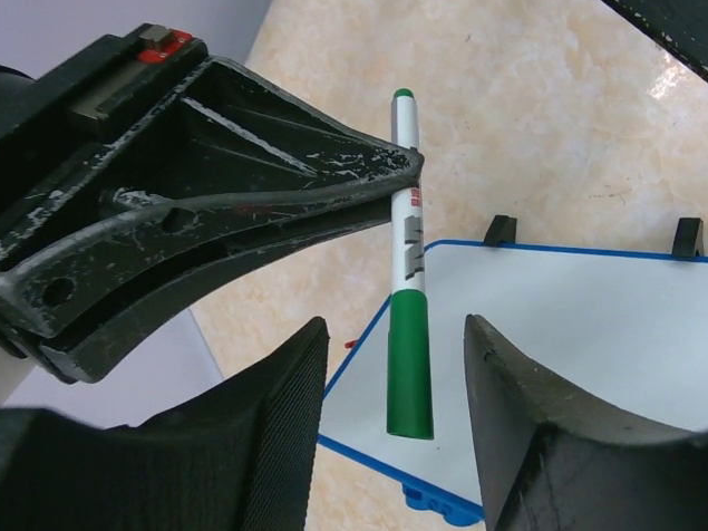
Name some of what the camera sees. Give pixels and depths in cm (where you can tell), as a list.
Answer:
- blue toy (439, 505)
- marker (407, 277): 14.1 cm
- table (540, 98): 39.3 cm
- whiteboard (640, 332): 28.3 cm

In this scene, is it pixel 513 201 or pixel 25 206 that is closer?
pixel 25 206

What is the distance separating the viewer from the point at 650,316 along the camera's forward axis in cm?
28.8

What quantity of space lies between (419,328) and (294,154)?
0.074 metres

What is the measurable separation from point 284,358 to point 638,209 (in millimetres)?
337

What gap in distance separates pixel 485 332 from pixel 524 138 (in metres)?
0.325

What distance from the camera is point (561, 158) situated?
0.385 m

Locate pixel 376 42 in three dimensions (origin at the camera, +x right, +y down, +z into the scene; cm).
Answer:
(2.4, -23.7, 51.2)

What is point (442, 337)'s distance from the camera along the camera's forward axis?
0.359m

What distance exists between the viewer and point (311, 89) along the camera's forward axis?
1.933 feet

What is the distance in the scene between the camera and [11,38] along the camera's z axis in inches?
23.09

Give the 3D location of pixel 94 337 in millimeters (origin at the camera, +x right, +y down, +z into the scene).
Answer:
(-73, 20, 141)

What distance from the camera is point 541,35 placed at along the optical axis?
1.269 feet

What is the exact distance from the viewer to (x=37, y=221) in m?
0.121

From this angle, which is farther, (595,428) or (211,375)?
(211,375)

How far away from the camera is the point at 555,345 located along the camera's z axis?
0.306 meters

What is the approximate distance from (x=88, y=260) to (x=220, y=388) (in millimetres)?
57

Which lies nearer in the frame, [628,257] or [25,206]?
[25,206]
